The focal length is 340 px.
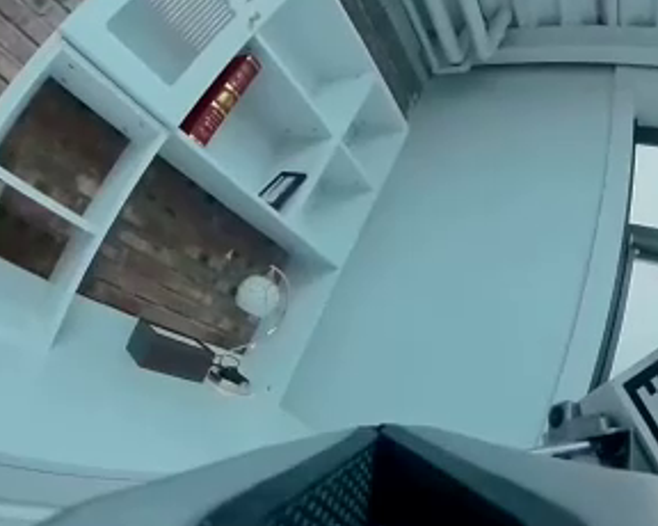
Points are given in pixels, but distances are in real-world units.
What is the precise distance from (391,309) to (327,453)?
1279 mm

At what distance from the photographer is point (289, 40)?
1.095 meters

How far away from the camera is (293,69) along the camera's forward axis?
1.147 m

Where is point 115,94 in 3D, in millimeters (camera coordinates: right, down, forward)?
(-427, -328, 596)

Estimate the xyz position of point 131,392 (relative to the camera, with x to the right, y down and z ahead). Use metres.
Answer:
(-0.431, 0.276, 0.679)

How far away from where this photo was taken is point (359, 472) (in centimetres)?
9.1

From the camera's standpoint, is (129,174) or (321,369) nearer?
(129,174)

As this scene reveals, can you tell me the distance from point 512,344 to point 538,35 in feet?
5.262

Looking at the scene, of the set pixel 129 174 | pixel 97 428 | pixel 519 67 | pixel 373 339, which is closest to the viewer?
pixel 97 428

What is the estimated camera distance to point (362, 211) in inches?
48.75

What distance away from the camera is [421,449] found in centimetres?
8.6

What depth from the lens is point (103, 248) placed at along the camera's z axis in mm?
909

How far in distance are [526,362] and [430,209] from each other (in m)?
0.753

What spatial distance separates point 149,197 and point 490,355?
3.920 feet

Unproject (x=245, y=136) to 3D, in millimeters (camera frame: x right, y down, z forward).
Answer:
(-278, -416, 1094)

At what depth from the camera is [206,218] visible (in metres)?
1.130

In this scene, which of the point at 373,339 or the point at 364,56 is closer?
the point at 364,56

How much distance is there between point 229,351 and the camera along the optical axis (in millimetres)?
1273

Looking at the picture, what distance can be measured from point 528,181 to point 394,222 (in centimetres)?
60.7

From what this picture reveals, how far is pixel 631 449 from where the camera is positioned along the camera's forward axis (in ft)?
0.471

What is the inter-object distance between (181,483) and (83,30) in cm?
76.5

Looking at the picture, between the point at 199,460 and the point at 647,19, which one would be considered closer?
the point at 199,460

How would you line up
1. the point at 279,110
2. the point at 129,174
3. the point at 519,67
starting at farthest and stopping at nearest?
the point at 519,67 → the point at 279,110 → the point at 129,174
